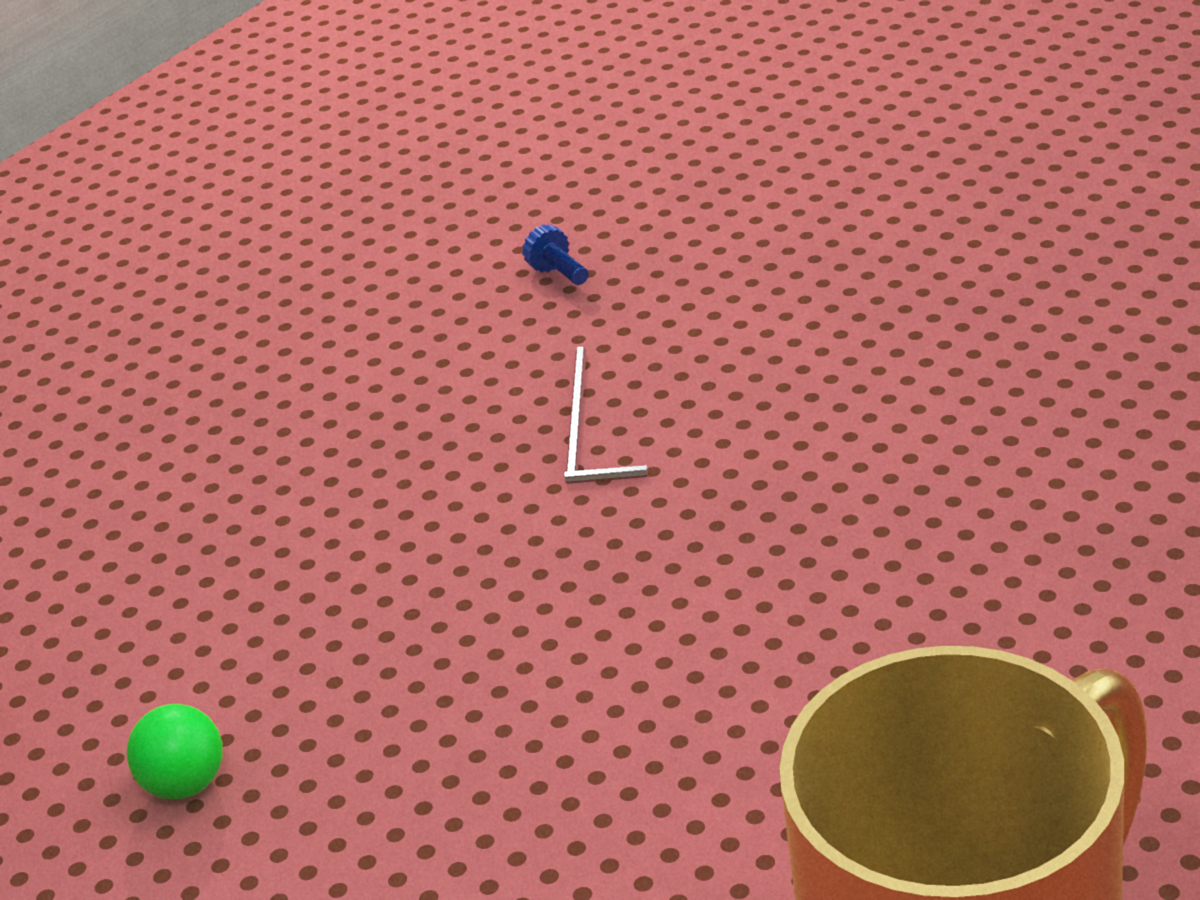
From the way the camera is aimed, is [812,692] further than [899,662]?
Yes

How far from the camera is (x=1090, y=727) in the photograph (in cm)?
51.5

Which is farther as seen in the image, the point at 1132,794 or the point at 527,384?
the point at 527,384

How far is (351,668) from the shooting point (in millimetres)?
727

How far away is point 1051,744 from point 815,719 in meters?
0.060

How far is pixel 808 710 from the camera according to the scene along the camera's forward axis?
52.5 centimetres

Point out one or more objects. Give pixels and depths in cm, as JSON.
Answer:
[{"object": "bolt", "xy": [552, 254], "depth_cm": 88.5}, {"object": "hex key", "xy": [575, 436], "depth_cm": 80.3}]

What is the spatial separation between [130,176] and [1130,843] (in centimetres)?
58.3

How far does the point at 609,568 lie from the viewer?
2.456 feet

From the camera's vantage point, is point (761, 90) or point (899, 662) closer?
point (899, 662)

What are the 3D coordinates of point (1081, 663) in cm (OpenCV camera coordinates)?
(15.0, 6.7, 68.3)

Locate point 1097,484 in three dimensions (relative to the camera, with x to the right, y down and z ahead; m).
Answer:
(0.170, 0.012, 0.748)

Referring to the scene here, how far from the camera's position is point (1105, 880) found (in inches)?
19.51

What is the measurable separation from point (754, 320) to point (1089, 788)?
0.354 meters

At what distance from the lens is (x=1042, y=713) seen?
532 mm

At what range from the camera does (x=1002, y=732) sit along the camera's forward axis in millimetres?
545

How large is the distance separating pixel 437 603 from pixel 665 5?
16.95 inches

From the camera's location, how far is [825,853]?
49.0 cm
